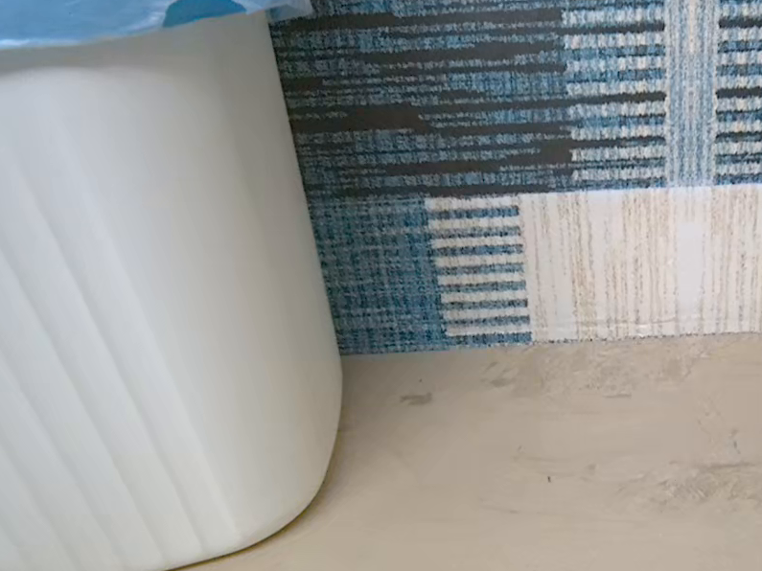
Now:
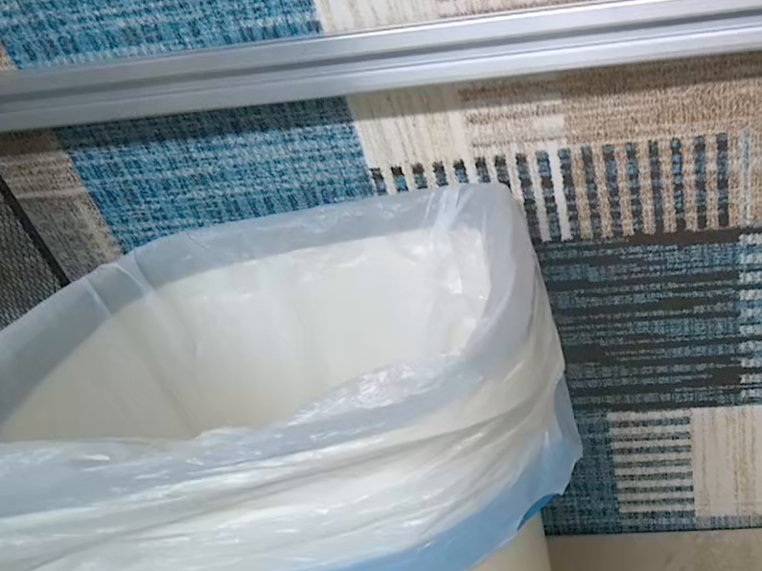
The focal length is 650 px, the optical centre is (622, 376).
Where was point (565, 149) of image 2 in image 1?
out of view
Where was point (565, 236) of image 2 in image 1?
out of view
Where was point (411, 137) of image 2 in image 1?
out of view
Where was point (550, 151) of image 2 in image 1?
out of view
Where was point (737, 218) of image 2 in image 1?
out of view
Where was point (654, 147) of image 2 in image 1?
out of view
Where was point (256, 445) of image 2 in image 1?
out of view
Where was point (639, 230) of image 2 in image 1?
out of view
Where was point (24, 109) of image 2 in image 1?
out of view
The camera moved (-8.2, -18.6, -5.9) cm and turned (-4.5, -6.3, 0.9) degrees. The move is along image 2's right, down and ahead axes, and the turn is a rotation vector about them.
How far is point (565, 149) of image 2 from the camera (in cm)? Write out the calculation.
Match in image 1: out of view, so can't triangulate
Estimated depth ≈ 43.0 cm
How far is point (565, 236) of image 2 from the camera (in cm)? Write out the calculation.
Match in image 1: out of view, so can't triangulate
Estimated depth ≈ 46.3 cm
